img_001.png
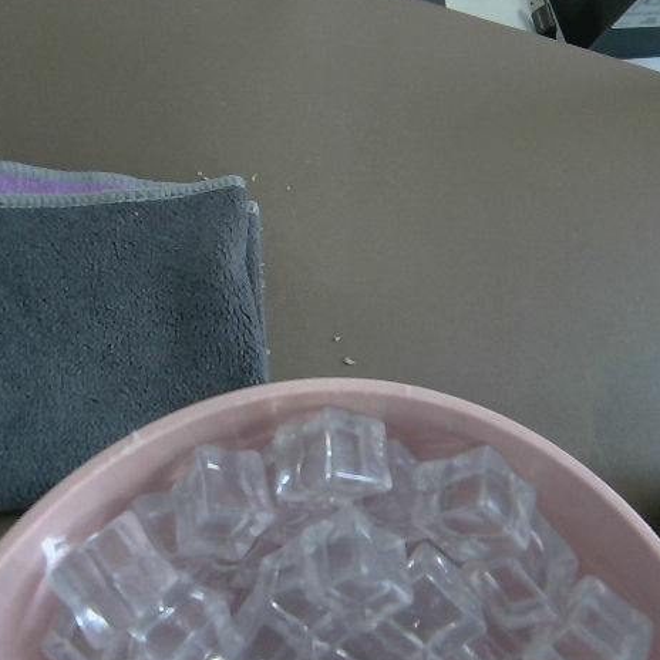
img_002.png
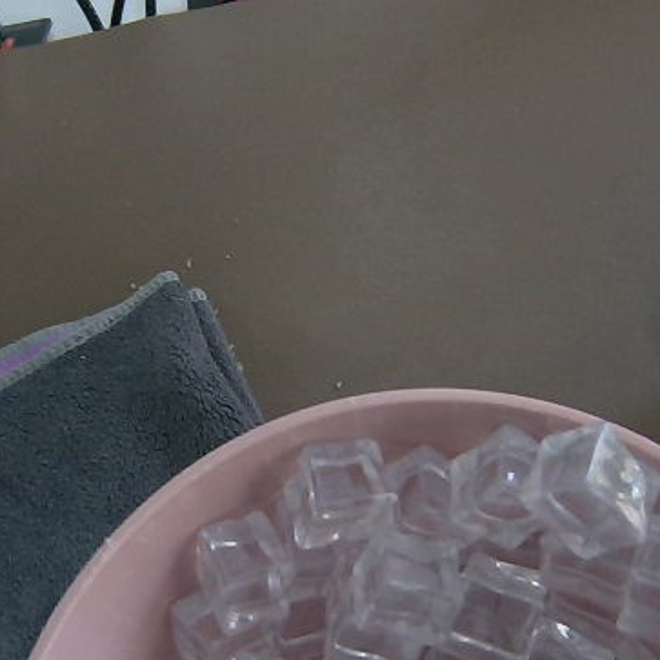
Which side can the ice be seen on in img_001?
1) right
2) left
2
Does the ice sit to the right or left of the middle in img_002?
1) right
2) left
1
